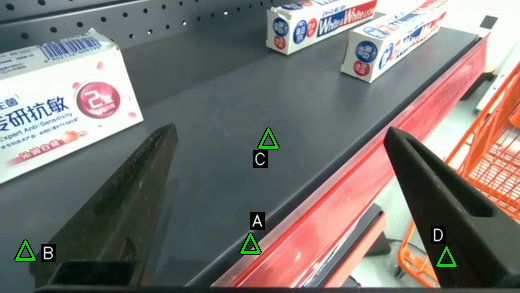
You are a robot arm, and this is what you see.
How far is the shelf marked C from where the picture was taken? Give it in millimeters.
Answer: 216
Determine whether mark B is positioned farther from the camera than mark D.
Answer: Yes.
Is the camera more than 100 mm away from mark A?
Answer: Yes.
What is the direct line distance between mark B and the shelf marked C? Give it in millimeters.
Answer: 169
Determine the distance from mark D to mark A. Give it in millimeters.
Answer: 98
